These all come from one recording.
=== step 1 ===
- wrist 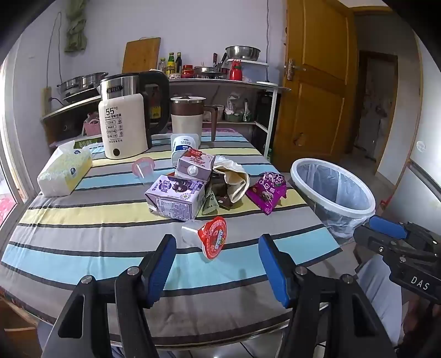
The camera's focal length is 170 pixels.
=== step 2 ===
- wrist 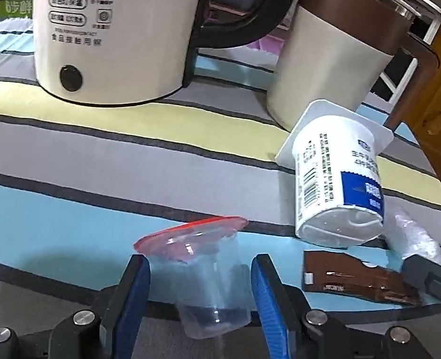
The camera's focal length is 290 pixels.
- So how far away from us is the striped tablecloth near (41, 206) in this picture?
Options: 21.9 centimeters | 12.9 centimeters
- 12.9 centimeters
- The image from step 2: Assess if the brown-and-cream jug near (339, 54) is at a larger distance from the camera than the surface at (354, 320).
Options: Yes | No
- Yes
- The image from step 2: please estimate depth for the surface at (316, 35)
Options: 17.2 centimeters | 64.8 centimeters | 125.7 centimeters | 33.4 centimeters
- 17.2 centimeters
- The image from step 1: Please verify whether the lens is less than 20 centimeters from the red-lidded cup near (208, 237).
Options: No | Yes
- Yes
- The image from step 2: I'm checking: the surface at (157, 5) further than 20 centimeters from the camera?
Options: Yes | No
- No
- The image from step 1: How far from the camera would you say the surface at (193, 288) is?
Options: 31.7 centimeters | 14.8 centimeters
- 14.8 centimeters
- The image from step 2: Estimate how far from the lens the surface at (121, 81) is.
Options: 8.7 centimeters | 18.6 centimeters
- 18.6 centimeters
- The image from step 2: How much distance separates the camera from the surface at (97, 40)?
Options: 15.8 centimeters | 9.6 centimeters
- 15.8 centimeters
